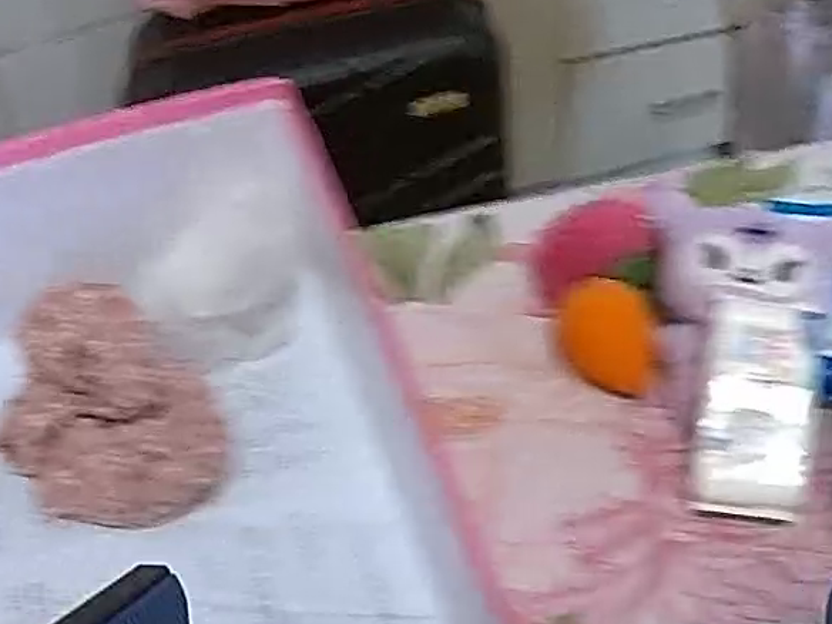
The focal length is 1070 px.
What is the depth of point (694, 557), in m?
0.394
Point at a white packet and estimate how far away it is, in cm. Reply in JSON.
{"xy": [754, 406], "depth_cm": 40.0}
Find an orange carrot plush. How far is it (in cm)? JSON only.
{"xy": [607, 336], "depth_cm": 44.0}
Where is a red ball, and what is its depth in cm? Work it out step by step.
Location: (600, 248)
Endpoints: (532, 273), (650, 211)
Apparent span = √((650 - 532)² + (273 - 211)²) = 133 px
Real span ≈ 6.0 cm
Depth = focal length × real span / apparent span = 1070 × 6.0 / 133 = 48.3 cm
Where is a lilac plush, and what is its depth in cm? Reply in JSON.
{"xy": [750, 264], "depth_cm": 43.9}
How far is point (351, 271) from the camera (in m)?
0.364
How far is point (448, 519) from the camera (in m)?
0.307
